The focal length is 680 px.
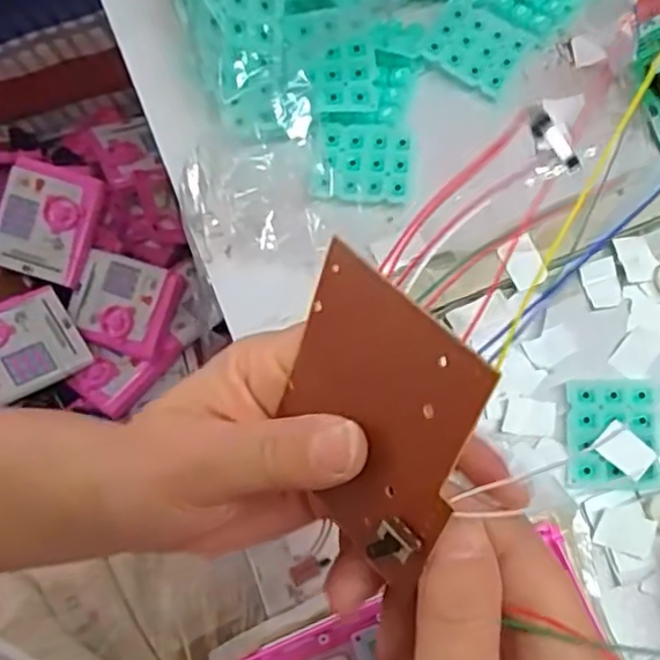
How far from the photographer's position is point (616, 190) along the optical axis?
0.390 m

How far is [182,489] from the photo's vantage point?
206 millimetres

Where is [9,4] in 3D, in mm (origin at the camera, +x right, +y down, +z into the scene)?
(-430, -444, 1159)

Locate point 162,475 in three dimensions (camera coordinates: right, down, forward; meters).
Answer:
(-0.047, 0.045, 0.210)

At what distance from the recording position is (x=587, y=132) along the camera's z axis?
406 millimetres

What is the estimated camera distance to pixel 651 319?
0.362 metres

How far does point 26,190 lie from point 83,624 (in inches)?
32.94

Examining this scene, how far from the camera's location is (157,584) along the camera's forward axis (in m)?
0.430

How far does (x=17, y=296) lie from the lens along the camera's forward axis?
1100 millimetres

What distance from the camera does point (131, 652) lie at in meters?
0.410

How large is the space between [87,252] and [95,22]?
14.21 inches

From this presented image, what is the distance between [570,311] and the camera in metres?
0.373

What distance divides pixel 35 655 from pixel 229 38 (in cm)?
36.1

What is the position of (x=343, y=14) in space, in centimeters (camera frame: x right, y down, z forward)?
(1.4, -17.6, 42.6)

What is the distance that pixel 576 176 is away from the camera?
0.397 m
